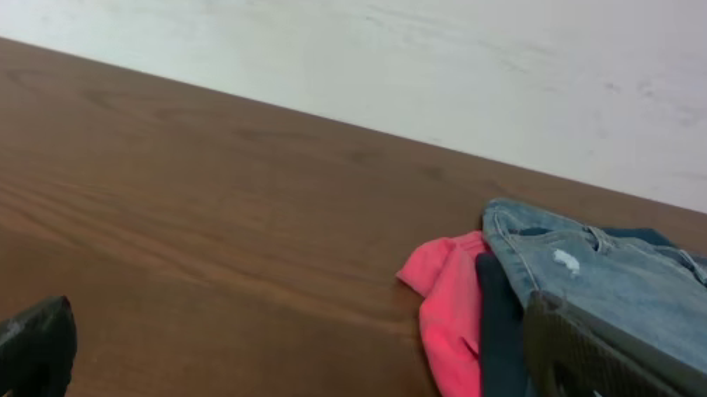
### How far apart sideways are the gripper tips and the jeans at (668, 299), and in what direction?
Right: 10.9 in

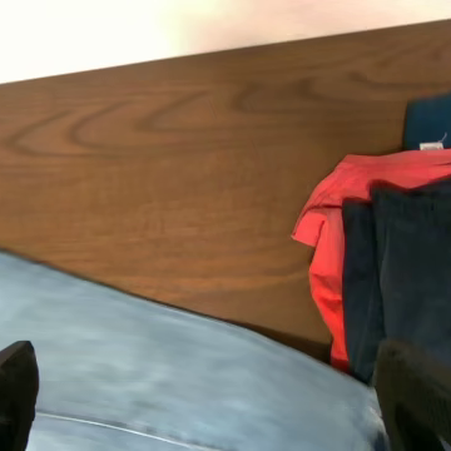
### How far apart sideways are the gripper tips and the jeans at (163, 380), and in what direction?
Left: 1.9 in

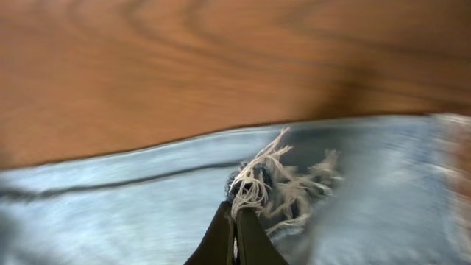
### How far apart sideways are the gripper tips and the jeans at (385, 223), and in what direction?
Right: 4.5 in

